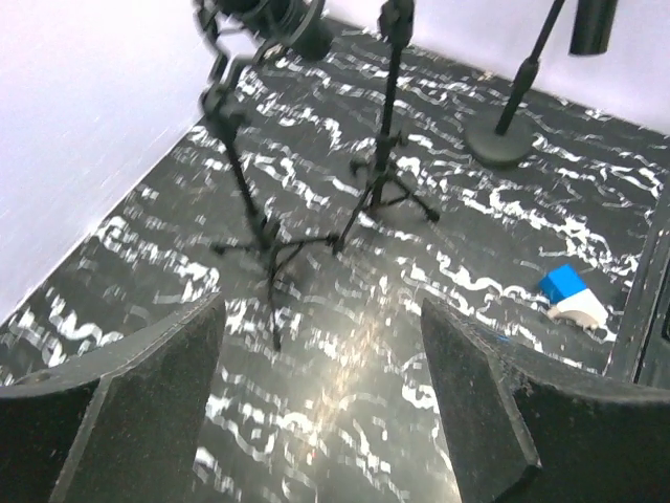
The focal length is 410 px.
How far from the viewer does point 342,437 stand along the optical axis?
0.474 m

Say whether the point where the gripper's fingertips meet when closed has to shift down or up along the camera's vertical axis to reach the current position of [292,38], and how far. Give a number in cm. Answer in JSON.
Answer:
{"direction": "up", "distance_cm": 16.3}

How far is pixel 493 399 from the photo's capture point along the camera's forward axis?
3.38 inches

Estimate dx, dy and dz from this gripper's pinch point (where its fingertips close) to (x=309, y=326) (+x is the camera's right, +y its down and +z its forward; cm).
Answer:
(-2.1, 7.5, 38.6)

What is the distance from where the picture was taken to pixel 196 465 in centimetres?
46.6

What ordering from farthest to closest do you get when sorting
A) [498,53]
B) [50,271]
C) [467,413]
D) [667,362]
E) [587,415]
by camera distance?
[498,53] → [50,271] → [667,362] → [467,413] → [587,415]

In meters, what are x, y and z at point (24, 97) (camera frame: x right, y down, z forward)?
(-0.344, -0.178, 0.460)

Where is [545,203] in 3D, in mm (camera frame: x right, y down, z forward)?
(325, -76, 605)

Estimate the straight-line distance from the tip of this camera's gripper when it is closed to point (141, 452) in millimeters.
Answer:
78

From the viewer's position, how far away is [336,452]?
1.534 feet

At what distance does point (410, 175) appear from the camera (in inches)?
25.05

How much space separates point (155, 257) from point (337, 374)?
309mm

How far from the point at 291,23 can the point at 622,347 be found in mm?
534

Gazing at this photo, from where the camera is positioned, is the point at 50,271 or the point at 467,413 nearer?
the point at 467,413

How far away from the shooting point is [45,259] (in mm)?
571

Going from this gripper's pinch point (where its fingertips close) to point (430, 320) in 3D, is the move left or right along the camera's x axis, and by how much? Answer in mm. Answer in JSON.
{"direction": "right", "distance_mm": 36}

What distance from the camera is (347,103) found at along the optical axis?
71.1 centimetres

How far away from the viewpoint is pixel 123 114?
0.577 metres

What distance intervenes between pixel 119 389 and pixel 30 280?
2.028ft

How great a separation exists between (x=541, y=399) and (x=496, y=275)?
0.527m

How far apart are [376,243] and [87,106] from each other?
0.425 m

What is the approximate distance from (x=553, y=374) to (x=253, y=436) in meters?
0.460

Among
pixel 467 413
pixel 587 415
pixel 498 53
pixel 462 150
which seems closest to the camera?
pixel 587 415

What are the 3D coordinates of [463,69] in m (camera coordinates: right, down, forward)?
(0.247, -0.336, 0.739)

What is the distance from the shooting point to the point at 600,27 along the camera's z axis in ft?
1.348

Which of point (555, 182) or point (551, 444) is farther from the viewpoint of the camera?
point (555, 182)

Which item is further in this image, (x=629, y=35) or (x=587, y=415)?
(x=629, y=35)
